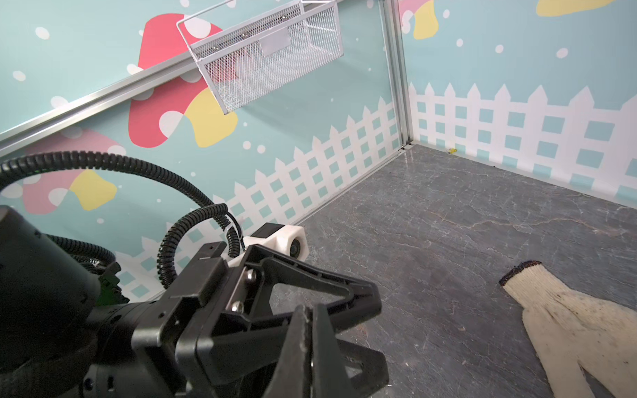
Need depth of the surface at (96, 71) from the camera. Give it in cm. 39 cm
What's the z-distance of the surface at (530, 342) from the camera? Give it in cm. 31 cm
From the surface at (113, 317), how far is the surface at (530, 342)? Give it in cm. 43 cm
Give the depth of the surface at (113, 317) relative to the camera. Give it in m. 0.14 m
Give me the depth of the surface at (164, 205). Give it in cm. 53 cm
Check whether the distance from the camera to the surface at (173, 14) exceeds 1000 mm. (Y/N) N
